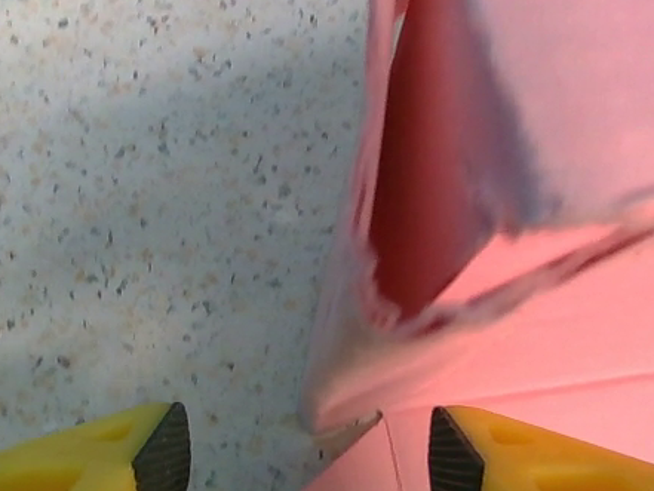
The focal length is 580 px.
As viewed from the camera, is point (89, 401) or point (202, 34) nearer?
point (89, 401)

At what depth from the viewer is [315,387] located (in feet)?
0.410

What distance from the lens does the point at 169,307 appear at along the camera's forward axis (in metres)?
0.142

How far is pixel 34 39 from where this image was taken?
0.169 m

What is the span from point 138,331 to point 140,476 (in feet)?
0.243

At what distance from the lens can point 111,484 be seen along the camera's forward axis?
0.064m

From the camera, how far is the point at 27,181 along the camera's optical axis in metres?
0.152

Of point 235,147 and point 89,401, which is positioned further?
point 235,147

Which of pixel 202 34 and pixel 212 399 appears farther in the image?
pixel 202 34

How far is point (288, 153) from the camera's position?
0.159m

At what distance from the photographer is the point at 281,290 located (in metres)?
0.145

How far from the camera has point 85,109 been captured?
161 mm

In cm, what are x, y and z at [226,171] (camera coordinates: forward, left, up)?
(15.6, 2.8, 2.0)

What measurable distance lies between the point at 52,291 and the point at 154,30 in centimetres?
8.5

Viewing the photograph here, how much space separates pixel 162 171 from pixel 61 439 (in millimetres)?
93

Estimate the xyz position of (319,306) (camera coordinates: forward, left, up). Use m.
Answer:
(0.139, 0.002, -0.014)

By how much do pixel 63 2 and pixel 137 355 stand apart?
0.379 ft
